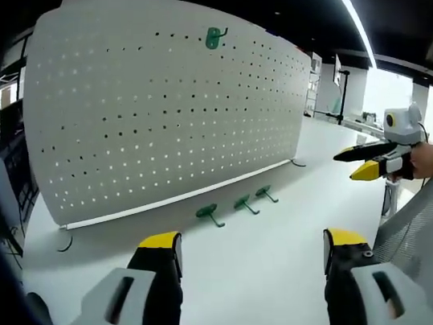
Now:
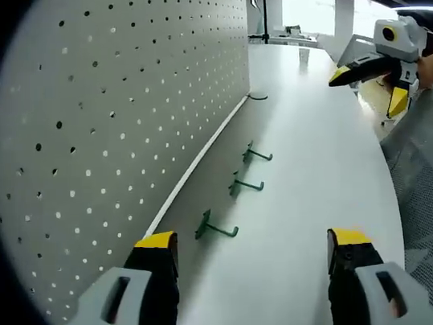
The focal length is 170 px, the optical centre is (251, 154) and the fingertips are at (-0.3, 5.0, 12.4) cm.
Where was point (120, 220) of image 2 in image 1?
[149, 181]
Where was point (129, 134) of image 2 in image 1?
[183, 141]
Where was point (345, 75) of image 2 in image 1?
[348, 153]
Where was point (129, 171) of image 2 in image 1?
[171, 160]
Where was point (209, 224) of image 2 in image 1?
[211, 214]
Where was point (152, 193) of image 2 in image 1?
[177, 182]
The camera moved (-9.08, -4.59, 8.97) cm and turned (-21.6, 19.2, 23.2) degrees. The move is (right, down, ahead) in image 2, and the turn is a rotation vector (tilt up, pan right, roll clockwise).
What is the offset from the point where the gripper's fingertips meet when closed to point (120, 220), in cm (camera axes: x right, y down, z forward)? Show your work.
Same point in image 1: (149, 181)
Lens distortion: too large to triangulate
Depth ~ 13.6 cm
Right of the camera ~ -14.4 cm
Down from the camera ~ 7.4 cm
From the fingertips = (right, down, depth) - fingertips = (-14.4, 7.4, 13.6) - (-0.3, 5.0, 12.4) = (-14.1, 2.4, 1.2) cm
Between the fingers? no
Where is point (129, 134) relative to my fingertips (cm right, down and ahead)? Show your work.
Same point in image 1: (183, 141)
Lens distortion: too large to triangulate
Depth ~ 14.1 cm
Right of the camera ~ -12.4 cm
Down from the camera ~ -2.0 cm
From the fingertips = (right, down, depth) - fingertips = (-12.4, -2.0, 14.1) - (-0.3, 5.0, 12.4) = (-12.1, -7.0, 1.7) cm
Between the fingers? no
